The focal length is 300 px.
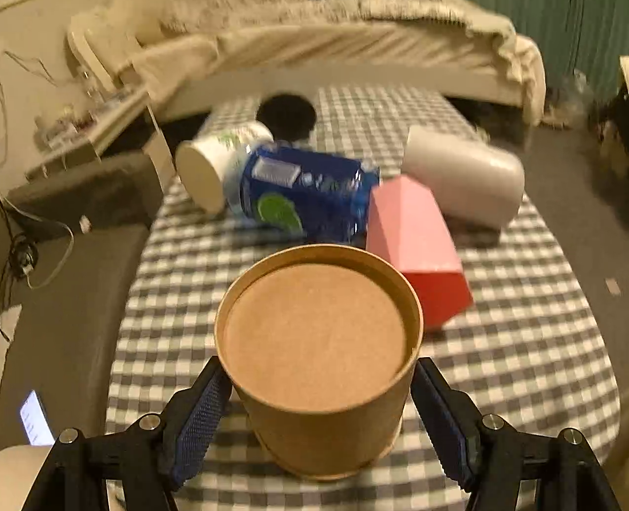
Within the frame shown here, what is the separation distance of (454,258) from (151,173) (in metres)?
0.668

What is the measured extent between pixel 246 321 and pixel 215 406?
35 millimetres

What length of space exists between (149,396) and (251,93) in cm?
123.4

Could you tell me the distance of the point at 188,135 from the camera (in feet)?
4.558

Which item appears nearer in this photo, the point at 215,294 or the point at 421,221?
the point at 421,221

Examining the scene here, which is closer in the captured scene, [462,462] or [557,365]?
[462,462]

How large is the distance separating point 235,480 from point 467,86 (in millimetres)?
1464

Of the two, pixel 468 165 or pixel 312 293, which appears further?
pixel 468 165

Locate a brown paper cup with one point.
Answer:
[319, 365]

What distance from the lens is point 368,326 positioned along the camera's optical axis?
105 millimetres

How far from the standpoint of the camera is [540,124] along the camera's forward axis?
60.37 inches

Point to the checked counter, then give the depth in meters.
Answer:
(529, 340), 0.171 meters

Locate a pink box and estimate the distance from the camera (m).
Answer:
(416,251), 0.156 m

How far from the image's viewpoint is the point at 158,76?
1019 mm

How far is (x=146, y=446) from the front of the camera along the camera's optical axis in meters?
0.058

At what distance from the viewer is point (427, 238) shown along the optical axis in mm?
163

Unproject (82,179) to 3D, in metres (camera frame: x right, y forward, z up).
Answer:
(-0.552, 0.554, 0.195)

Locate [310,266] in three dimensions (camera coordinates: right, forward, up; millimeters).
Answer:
(-2, 130, -5)

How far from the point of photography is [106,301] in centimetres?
49.2

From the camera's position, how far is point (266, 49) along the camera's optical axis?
1001 millimetres
